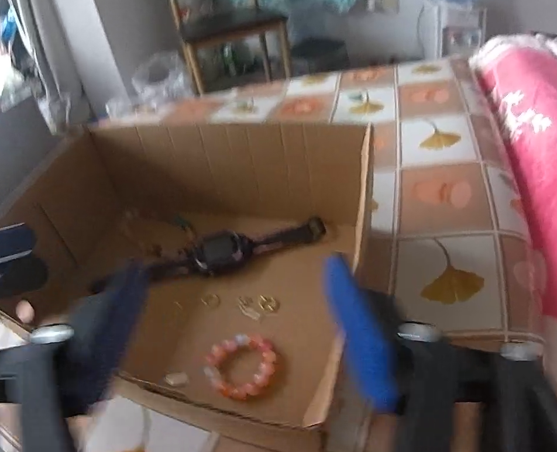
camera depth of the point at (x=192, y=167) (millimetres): 343
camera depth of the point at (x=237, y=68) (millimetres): 1788
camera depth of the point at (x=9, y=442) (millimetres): 206
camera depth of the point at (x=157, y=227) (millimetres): 374
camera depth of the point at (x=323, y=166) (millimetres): 301
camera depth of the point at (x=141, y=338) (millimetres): 283
